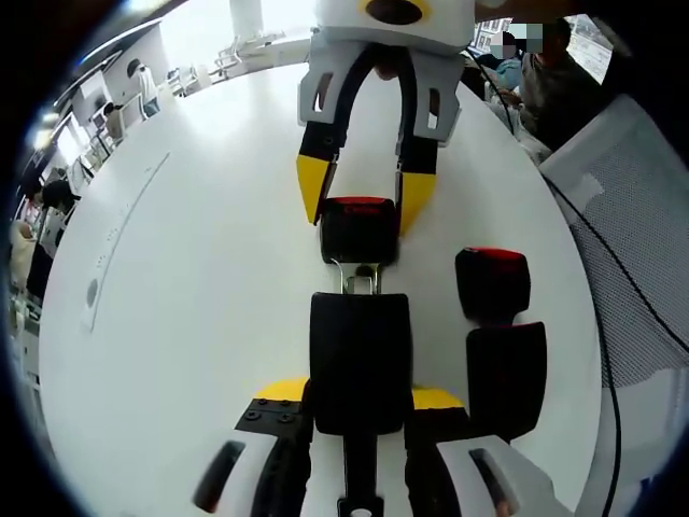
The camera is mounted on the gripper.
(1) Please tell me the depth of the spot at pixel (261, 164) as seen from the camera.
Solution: 197 mm.
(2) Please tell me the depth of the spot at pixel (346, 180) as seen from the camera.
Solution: 187 mm.
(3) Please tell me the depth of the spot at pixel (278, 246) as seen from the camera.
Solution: 159 mm.
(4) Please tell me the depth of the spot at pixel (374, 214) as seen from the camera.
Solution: 143 mm.
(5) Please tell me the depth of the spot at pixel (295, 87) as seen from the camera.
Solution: 291 mm.
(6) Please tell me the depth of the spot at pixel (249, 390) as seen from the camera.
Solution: 119 mm.
